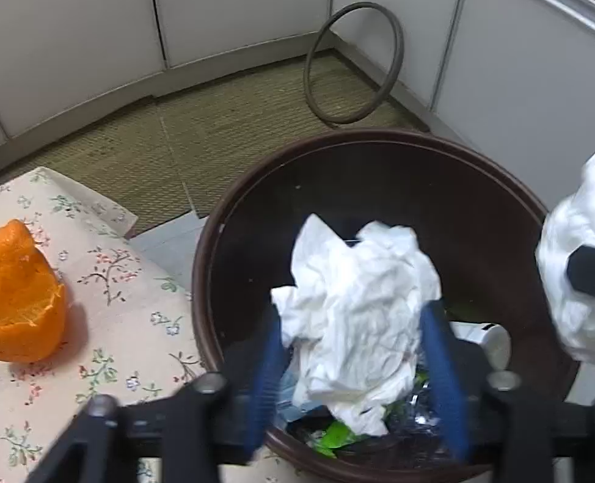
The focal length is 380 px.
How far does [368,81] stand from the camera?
825 mm

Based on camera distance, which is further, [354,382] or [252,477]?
[252,477]

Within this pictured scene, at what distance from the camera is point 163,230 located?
0.59 metres

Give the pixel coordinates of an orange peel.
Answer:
[13,291]

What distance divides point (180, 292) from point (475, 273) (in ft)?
0.84

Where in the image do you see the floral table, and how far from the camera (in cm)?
(114, 322), 23.3 cm

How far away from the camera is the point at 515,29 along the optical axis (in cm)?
37.9

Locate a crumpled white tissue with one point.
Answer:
[358,303]

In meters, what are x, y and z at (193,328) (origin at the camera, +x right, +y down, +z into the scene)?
(-0.058, 0.048, 0.199)

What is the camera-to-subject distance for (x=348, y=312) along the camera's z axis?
10.7 centimetres

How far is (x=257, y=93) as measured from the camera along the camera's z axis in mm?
796

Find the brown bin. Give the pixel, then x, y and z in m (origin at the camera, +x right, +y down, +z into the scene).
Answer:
(225, 229), at (-0.048, -0.007, 0.245)

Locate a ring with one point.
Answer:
(353,66)

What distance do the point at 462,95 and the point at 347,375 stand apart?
1.868 feet

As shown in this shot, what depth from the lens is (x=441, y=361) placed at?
8.3cm

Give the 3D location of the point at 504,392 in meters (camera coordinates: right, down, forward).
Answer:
(0.042, 0.033, 0.066)

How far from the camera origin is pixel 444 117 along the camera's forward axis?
1.968 feet

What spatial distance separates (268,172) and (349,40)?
65.4 cm

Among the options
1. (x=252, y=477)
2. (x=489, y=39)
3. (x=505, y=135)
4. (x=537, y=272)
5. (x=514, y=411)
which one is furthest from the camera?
(x=505, y=135)

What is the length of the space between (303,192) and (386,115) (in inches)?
20.67

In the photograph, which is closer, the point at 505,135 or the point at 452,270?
the point at 452,270

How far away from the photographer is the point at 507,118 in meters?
0.47
